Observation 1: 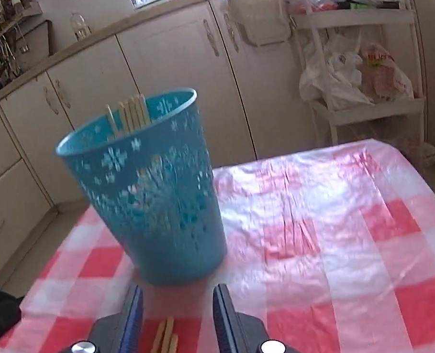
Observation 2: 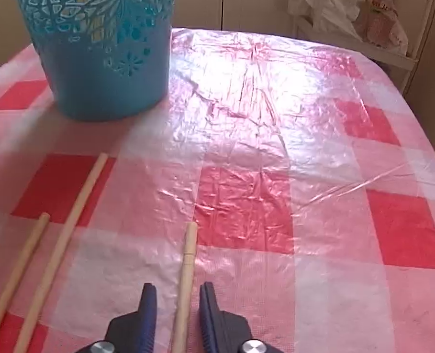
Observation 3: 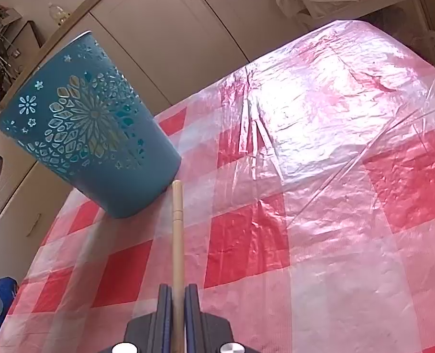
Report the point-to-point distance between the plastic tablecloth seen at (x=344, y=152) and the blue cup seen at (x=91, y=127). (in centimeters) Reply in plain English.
They're about 18.0 centimeters apart.
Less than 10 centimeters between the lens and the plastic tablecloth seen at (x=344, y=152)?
no
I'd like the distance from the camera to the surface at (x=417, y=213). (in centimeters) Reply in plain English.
11.7 centimeters or so.
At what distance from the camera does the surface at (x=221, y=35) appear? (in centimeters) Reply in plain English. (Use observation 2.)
Close to 33.9 centimeters.
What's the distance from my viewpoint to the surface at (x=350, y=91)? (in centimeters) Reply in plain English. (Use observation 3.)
Approximately 21.4 centimeters.
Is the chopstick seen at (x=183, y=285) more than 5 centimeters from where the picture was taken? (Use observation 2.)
yes
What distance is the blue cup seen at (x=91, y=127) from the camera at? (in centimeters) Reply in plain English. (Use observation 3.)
20.9 centimeters, roughly.
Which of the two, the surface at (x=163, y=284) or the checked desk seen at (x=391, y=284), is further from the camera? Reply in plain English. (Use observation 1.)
The surface at (x=163, y=284) is more distant.
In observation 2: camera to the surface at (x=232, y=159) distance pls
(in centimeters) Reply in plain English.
I'd say 18.6 centimeters.
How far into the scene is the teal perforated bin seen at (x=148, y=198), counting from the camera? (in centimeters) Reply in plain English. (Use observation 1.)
About 20.9 centimeters from the camera.
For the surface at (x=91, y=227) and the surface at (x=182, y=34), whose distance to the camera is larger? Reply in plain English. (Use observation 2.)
The surface at (x=182, y=34).
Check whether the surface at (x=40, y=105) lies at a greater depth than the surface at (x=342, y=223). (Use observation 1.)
yes
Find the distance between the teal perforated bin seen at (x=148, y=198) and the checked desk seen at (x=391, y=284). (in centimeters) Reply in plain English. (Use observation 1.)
Around 20.6 centimeters, point to point.
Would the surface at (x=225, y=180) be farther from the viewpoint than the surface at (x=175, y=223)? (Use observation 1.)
yes
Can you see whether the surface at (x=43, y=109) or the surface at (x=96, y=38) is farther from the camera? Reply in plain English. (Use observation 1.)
Looks like the surface at (x=43, y=109).
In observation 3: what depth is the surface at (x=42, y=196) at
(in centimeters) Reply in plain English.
Estimated at 126.6 centimeters.
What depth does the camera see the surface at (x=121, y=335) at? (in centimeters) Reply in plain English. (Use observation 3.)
Around 16.3 centimeters.
